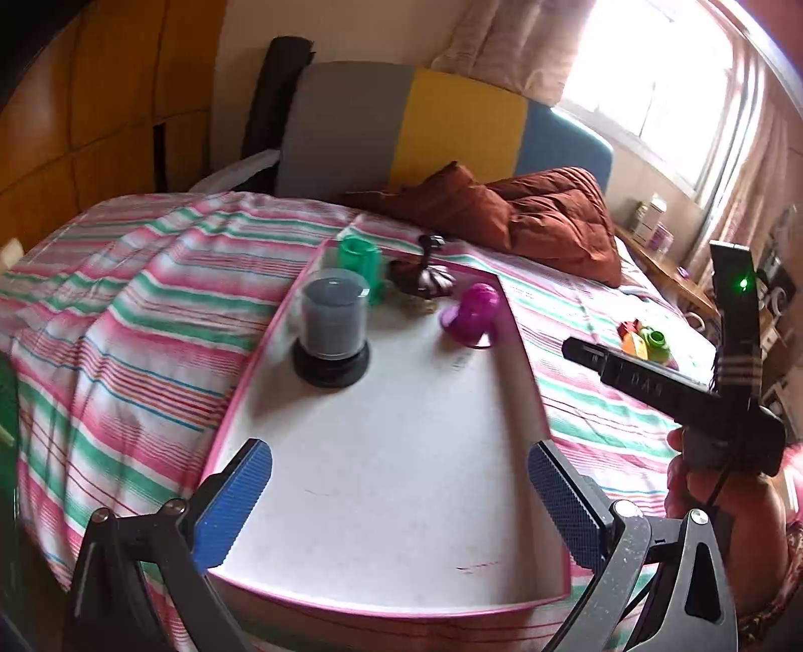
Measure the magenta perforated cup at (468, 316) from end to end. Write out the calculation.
Real size ≈ 5.5 cm
Edge pixels: (462, 344), (476, 283)
Size in pixels = √((476 − 462)² + (344 − 283)²) = 63 px
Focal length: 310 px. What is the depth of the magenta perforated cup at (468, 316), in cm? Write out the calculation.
Distance = focal length × real size / size in pixels = 310 × 5.5 / 63 = 27.1 cm
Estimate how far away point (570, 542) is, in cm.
6.7
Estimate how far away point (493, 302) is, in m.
0.256
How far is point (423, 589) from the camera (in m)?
0.125
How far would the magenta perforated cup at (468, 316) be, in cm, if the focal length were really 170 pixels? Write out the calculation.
Distance = focal length × real size / size in pixels = 170 × 5.5 / 63 = 14.8 cm
